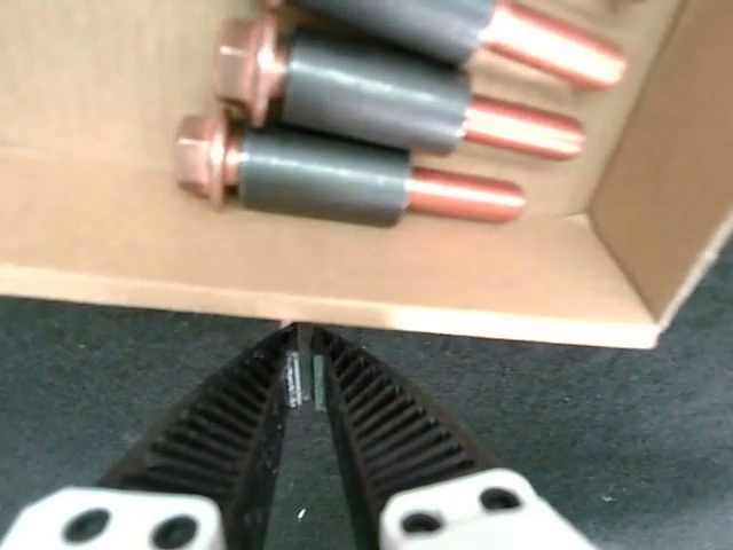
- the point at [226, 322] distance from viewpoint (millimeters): 163
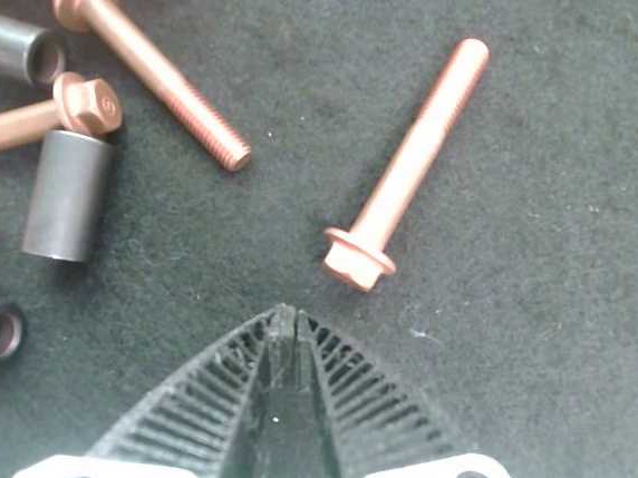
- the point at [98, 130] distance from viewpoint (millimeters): 151
